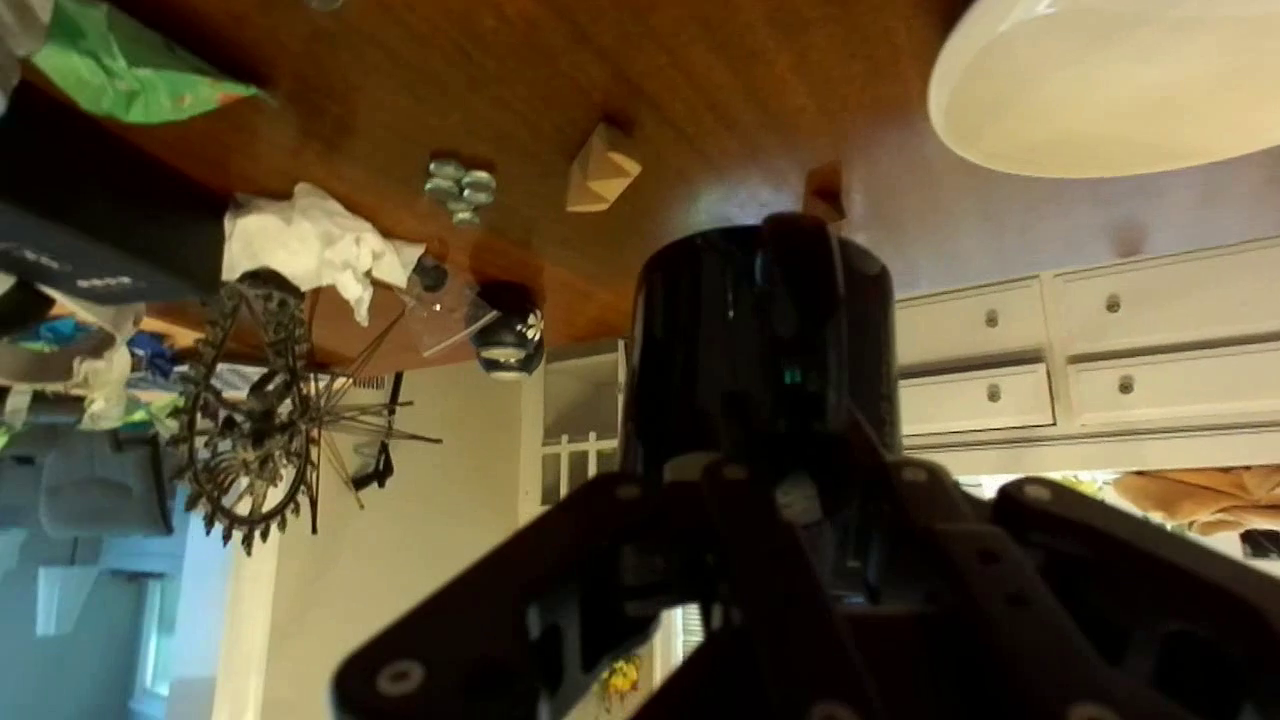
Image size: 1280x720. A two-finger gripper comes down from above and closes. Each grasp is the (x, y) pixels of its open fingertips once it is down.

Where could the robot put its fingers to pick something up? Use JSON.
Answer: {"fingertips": [[564, 144], [654, 160]]}

